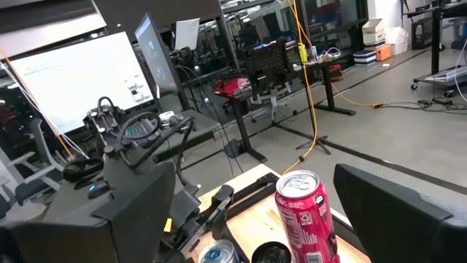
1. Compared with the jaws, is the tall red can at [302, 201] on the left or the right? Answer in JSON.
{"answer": "right"}
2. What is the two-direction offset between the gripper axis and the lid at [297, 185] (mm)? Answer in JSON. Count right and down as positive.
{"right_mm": 63, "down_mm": 111}
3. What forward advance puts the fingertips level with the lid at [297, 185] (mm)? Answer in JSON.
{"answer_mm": 157}
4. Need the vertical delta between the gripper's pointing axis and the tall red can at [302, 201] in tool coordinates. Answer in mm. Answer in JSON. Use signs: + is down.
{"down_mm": 118}
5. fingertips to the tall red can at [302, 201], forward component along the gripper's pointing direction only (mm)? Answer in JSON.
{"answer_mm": 133}
